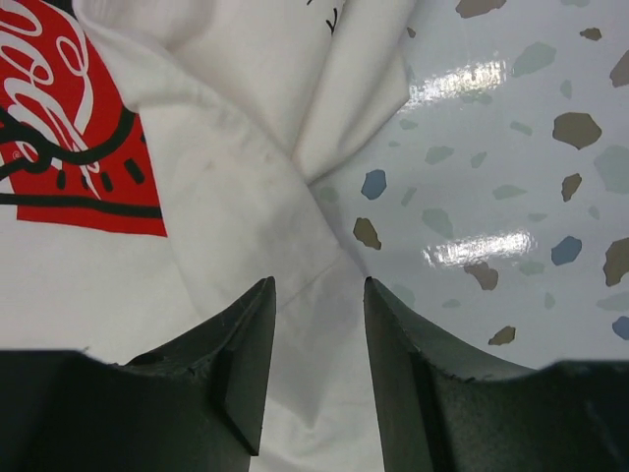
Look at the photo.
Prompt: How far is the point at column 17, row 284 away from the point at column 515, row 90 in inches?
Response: 12.5in.

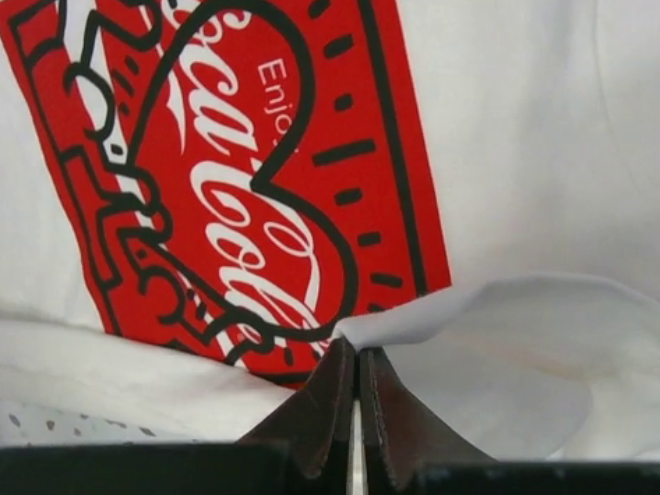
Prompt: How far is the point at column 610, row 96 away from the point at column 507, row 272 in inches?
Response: 3.0in.

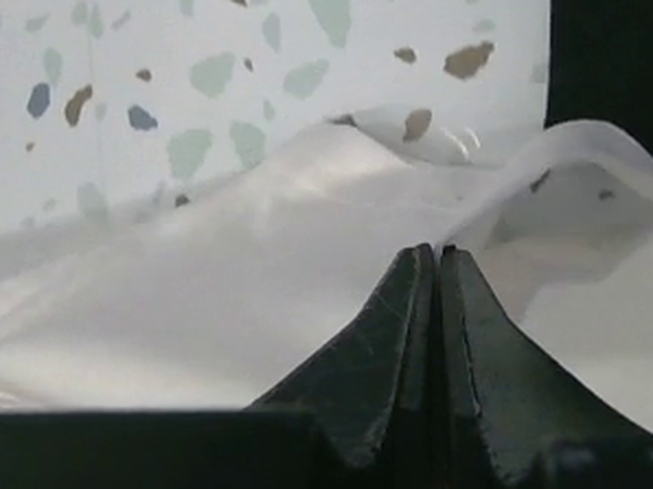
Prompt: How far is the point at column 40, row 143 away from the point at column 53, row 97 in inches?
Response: 0.8in.

